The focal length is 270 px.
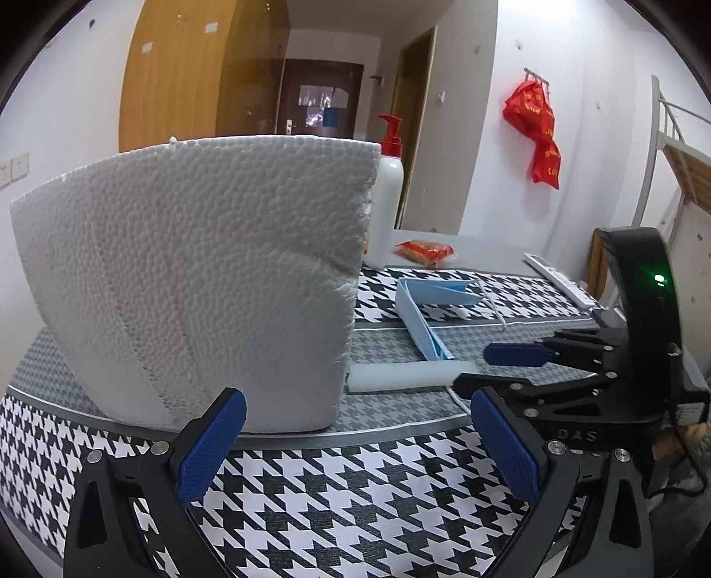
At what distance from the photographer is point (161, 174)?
6.1 cm

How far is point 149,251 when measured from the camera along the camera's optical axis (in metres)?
0.07

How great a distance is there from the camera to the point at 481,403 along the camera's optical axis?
98mm

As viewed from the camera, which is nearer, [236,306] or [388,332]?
[236,306]

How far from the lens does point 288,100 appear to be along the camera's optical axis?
268.9 cm

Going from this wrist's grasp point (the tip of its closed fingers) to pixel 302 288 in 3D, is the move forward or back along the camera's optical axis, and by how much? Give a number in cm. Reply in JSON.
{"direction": "back", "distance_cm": 3.2}

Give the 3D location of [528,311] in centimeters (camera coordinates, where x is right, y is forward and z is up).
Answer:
(23.7, 32.6, -0.2)

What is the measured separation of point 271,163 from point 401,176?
0.885 feet

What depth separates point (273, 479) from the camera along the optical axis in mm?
130

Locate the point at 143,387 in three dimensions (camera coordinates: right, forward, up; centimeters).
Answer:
(-11.4, 10.8, -4.2)

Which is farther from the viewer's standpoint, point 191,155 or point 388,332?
point 388,332

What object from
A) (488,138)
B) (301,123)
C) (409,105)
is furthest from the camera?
(301,123)

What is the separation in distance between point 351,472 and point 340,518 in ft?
0.10

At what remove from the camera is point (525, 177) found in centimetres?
119.6

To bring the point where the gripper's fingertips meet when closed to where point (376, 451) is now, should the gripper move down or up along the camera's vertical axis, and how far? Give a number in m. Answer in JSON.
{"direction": "down", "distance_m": 0.055}

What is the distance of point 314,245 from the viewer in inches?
3.56

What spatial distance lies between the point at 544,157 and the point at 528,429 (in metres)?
1.63

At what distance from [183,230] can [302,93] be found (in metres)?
3.84

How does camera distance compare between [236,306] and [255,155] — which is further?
[236,306]

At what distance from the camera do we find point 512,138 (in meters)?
1.06

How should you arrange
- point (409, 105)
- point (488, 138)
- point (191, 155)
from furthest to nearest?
point (409, 105), point (488, 138), point (191, 155)

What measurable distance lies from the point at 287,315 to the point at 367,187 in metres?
0.06

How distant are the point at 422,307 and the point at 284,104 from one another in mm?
3721

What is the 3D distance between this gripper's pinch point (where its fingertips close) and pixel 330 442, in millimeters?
58

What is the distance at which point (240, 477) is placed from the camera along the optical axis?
0.415ft

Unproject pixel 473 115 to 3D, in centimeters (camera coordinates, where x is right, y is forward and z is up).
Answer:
(60.6, 107.5, 101.8)

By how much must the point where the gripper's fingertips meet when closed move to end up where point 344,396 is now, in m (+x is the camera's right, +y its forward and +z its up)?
(-0.009, 0.058, -0.027)
